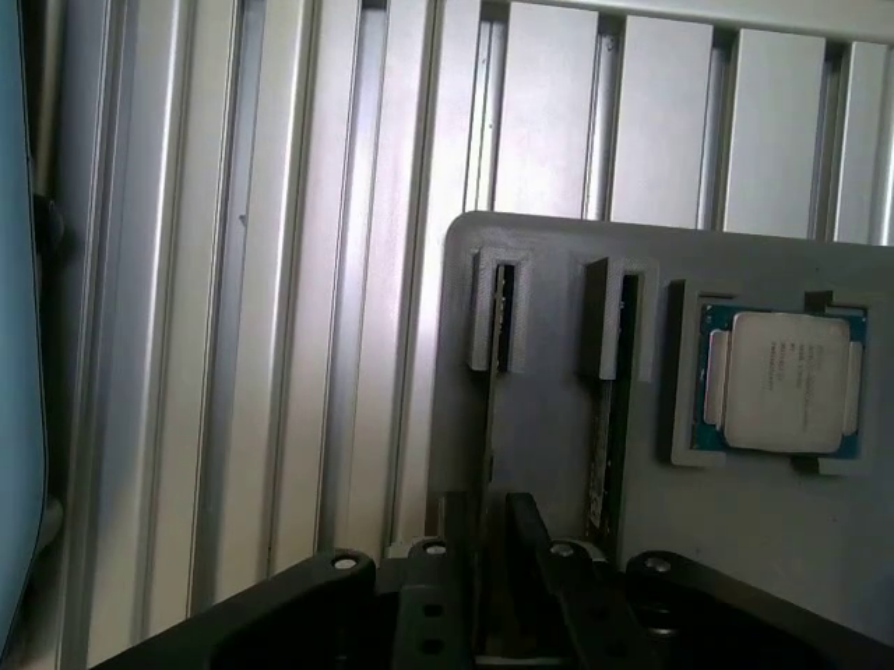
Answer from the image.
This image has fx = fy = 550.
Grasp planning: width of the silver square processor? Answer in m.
0.039
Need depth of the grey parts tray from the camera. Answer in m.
0.181
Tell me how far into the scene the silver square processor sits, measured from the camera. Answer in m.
0.166
